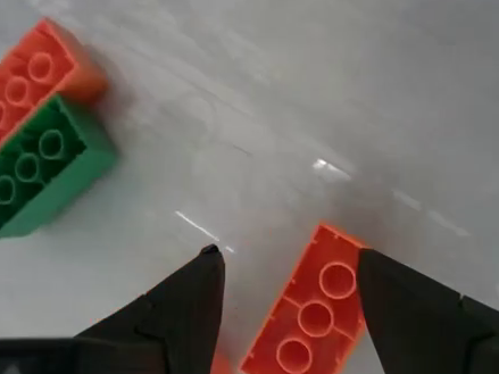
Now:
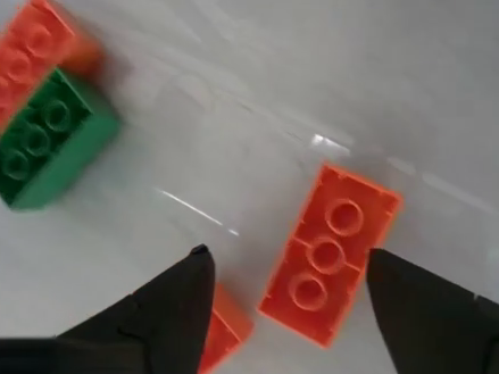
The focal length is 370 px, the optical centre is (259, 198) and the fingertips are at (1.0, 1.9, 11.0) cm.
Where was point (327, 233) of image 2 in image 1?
[318, 295]
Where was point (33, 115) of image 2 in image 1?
[27, 141]
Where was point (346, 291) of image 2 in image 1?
[334, 358]
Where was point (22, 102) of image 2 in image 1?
[17, 127]
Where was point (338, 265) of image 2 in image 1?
[326, 328]
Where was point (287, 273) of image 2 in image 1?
[272, 332]
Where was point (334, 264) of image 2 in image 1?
[323, 327]
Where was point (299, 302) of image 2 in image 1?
[283, 364]
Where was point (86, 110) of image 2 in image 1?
[82, 143]
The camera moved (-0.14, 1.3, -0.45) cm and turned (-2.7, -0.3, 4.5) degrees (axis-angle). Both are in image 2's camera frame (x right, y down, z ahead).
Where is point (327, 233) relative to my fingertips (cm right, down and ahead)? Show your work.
In image 1: (318, 295)
Lens distortion: small
With the camera's turn undone = (318, 295) rotated by (2.7, 0.3, -4.5) degrees = (326, 272)
Shift in y = 272 − 233 = 39 px
Pixels from centre = 272 − 198 = 74 px
Depth = (focal length × move down − pixels from centre × move ahead) / shift = (370 × 1.3 − 74 × (-0.45)) / 39 = (481 − (-33.3)) / 39 = 514.3 / 39 = 13.2 cm
Right of the camera = (x − centre x) × depth / focal length = (327 − 259) × 13.2 / 370 = 2.4 cm
Down from the camera = (y − centre y) × depth / focal length = (233 − 198) × 13.2 / 370 = 1.2 cm
From the fingertips = (right, down, depth) − fingertips = (2.4, 1.2, 13.2) − (1.0, 1.9, 11.0) = (1.4, -0.7, 2.2) cm
Between the fingers? no
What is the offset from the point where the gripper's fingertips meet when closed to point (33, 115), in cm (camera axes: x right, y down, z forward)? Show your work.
In image 1: (27, 141)
Lens distortion: small
With the camera's turn undone = (27, 141) rotated by (2.7, 0.3, -4.5) degrees = (24, 142)
Shift in y = 142 − 115 = 27 px
Pixels from centre = 142 − 198 = -56 px
Depth = (focal length × move down − pixels from centre × move ahead) / shift = (370 × 1.3 − (-56) × (-0.45)) / 27 = (481 − 25.2) / 27 = 455.8 / 27 = 16.9 cm
Right of the camera = (x − centre x) × depth / focal length = (33 − 259) × 16.9 / 370 = -10.3 cm
Down from the camera = (y − centre y) × depth / focal length = (115 − 198) × 16.9 / 370 = -3.8 cm
From the fingertips = (right, down, depth) − fingertips = (-10.3, -3.8, 16.9) − (1.0, 1.9, 11.0) = (-11.3, -5.7, 5.9) cm
Between the fingers? no
